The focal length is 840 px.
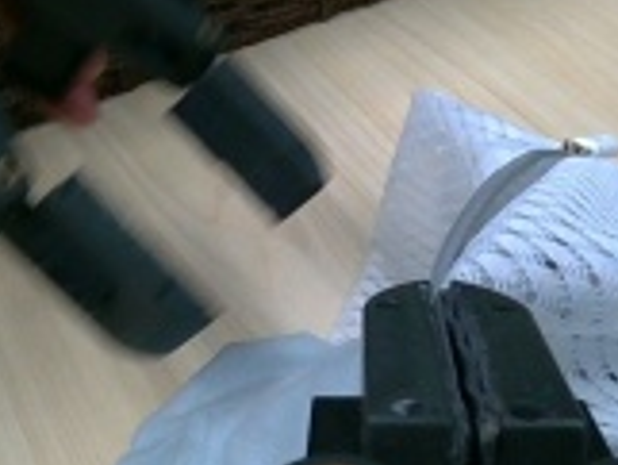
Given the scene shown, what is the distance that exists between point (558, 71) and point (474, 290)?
276mm

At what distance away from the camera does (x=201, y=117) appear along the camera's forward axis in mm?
218

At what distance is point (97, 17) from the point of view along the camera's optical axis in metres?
0.206

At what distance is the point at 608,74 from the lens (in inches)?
14.21

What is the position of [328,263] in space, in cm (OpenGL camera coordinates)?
(0.7, -1.1, -29.4)

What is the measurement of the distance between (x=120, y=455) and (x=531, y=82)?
231 millimetres

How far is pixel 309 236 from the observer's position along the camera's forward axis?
304mm

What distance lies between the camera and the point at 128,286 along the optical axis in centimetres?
16.5

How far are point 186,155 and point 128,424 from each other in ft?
0.407

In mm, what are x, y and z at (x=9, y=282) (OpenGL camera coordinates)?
(-105, -18, -299)

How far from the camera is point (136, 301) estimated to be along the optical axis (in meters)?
0.166

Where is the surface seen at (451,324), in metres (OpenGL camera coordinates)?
(0.018, -0.012, -0.106)

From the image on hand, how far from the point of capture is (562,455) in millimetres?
74

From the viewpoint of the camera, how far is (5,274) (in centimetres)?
30.2

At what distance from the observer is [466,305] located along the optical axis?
108 millimetres
